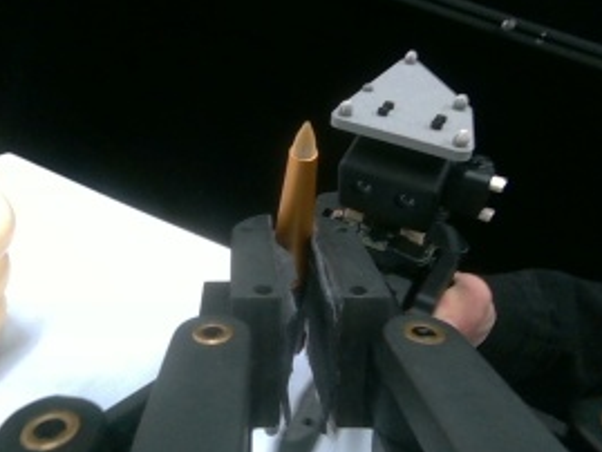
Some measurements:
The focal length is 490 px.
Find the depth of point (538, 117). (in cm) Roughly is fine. 82 cm
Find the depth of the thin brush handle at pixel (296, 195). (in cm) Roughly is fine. 10 cm
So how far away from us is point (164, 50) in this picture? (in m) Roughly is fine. 0.92 m
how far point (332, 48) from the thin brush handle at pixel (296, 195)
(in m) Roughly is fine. 0.81 m
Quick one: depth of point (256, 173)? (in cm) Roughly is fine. 95 cm
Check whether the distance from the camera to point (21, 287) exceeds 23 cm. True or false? true
